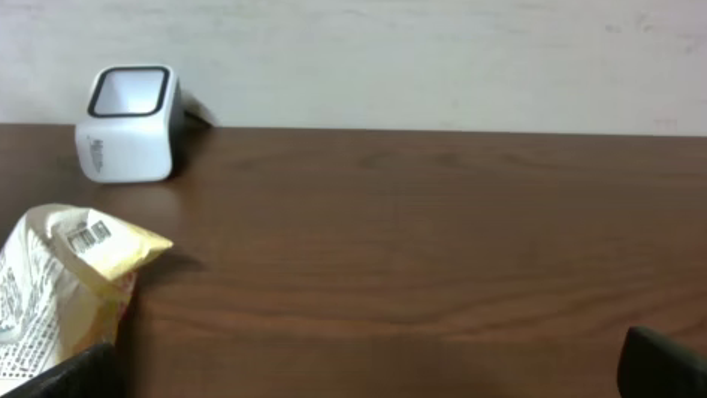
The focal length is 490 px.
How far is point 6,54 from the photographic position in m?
0.577

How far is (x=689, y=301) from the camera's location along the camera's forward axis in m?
0.336

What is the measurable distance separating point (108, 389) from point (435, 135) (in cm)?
52.5

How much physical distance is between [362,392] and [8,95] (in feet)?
1.942

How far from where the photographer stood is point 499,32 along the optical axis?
532 mm

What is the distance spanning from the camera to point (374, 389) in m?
0.278

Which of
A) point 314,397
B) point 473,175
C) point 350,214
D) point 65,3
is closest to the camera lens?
point 314,397

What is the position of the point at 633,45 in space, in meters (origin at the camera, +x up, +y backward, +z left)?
(0.170, -0.530, -0.310)

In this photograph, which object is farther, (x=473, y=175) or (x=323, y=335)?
(x=473, y=175)

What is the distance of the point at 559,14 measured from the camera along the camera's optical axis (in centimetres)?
51.9

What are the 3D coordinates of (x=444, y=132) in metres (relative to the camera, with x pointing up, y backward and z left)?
(0.081, -0.589, -0.111)

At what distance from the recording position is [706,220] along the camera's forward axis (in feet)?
1.388

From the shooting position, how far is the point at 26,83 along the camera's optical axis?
0.593 m

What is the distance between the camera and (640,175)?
1.622ft

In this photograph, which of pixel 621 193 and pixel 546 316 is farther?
pixel 621 193

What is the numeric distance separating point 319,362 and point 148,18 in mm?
445

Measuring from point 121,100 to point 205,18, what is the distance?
5.28 inches

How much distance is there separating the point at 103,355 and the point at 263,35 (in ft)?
1.671

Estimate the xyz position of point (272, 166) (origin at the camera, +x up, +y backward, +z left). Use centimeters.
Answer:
(3.4, -51.4, 8.5)

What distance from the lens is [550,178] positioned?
0.489 m

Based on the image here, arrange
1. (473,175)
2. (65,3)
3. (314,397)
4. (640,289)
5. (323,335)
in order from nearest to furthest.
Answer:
(314,397)
(323,335)
(640,289)
(473,175)
(65,3)

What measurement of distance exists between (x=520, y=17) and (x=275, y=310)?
40.7 cm

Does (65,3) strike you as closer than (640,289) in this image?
No
